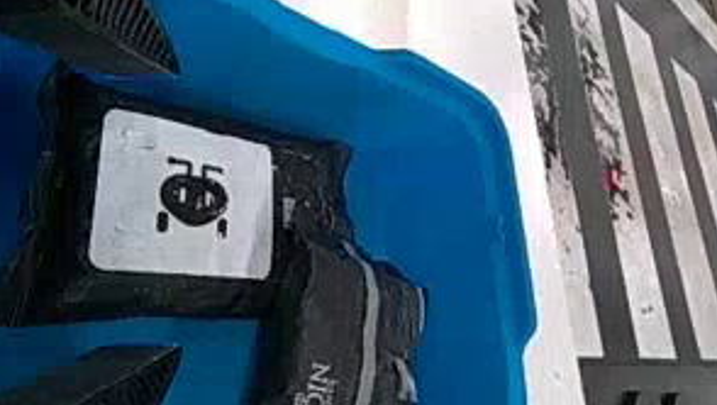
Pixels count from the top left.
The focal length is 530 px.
- Depth estimate for the labelled flat black plastic package at (184,198), please. [inches] Answer in JSON.
- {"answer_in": 7}
- How much farther from the camera is the point at (676,8) than the point at (237,8) in inches? Answer in JSON.
- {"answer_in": 166}
- Is it the point at (459,18) or the point at (10,357) that's farther from the camera? Answer in JSON.
- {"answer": "point at (459,18)"}
- Can you tell me whether the point at (698,125) or the silver-striped black soft package at (330,376) is closer to the camera? Answer in JSON.
- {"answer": "silver-striped black soft package at (330,376)"}
- Depth estimate for the point at (20,152), please. [inches] Answer in JSON.
- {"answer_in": 7}
